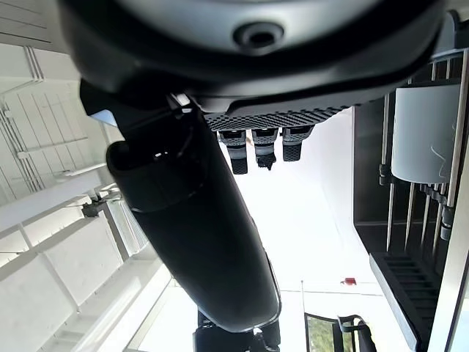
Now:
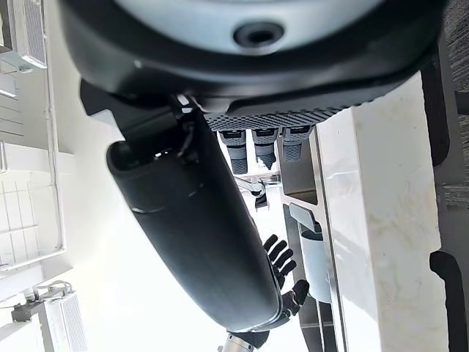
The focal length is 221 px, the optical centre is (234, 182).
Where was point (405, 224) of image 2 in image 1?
out of view
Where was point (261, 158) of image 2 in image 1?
moved
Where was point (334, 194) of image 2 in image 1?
out of view
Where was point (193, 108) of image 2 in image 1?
on the gripper
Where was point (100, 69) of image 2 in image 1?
on the gripper
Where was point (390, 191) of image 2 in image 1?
out of view
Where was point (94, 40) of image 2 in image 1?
on the gripper
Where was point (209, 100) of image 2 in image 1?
on the gripper
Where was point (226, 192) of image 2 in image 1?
on the gripper
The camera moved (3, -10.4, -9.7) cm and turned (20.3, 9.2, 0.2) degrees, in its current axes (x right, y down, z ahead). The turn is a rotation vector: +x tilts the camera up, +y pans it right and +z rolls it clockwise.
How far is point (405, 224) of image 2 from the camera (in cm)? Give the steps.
Match in image 1: out of view, so can't triangulate
Depth ≈ 17.9 cm
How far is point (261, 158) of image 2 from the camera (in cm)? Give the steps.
Match in image 1: it moved, so can't triangulate
Depth ≈ 17.6 cm
